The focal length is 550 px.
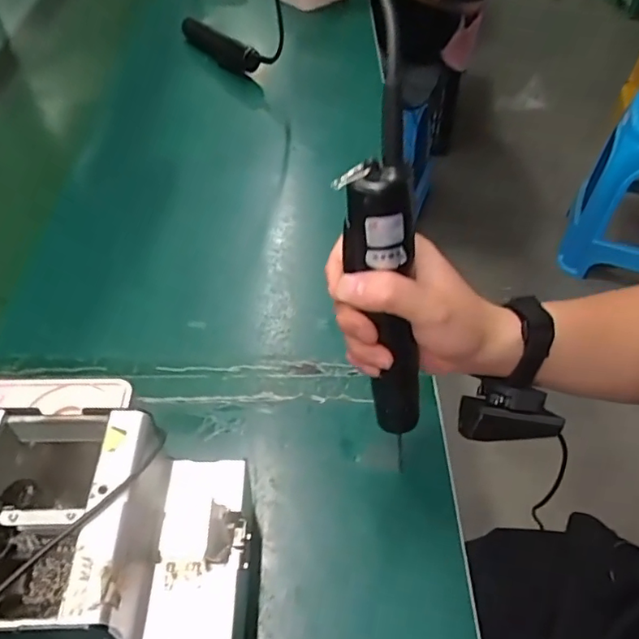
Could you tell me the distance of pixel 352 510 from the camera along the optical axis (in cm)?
47.2

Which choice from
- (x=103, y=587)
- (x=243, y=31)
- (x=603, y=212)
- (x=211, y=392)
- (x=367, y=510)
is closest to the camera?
(x=103, y=587)

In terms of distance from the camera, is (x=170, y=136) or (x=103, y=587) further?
(x=170, y=136)

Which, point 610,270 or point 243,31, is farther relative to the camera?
point 610,270

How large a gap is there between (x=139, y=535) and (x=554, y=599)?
14.03 inches

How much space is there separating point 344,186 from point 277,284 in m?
0.327

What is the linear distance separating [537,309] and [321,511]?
24.6 centimetres

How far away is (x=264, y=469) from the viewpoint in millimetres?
475

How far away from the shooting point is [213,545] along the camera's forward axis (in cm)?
34.5

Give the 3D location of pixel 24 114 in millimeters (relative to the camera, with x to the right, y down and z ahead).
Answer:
(-454, -314, 902)

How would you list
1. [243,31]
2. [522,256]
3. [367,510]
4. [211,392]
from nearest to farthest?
[367,510]
[211,392]
[243,31]
[522,256]

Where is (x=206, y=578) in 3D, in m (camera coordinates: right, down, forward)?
(-0.071, 0.163, 0.341)

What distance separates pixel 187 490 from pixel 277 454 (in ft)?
0.390

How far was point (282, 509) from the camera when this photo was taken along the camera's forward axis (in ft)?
1.489

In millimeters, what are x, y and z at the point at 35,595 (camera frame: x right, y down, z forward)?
(-188, 184, 366)

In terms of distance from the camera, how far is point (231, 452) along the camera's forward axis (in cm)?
48.6

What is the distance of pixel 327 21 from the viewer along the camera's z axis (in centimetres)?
100.4

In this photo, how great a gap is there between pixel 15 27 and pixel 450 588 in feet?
7.758

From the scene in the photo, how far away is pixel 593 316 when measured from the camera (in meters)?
0.406

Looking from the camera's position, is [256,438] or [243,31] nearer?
[256,438]

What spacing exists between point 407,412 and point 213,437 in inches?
7.67

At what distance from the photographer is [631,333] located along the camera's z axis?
0.405m

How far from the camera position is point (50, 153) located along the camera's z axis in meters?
0.958
